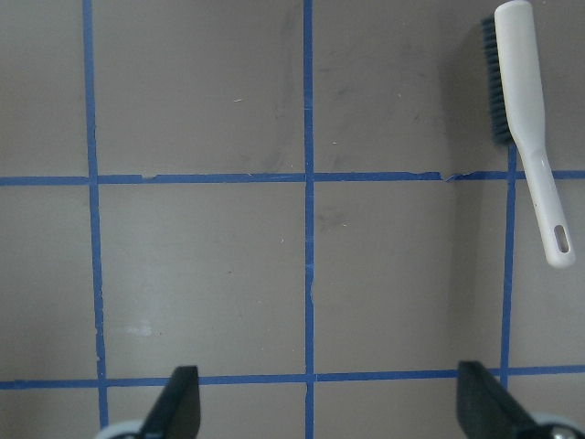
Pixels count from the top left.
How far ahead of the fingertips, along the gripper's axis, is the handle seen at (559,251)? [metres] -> 0.259 metres
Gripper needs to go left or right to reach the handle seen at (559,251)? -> right
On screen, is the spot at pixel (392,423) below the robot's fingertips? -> yes
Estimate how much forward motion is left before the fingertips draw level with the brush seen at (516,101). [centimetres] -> 29.5 centimetres
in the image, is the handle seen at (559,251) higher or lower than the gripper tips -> higher
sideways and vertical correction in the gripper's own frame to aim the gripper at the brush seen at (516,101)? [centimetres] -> right: 21.4 centimetres; up: 15.2 centimetres
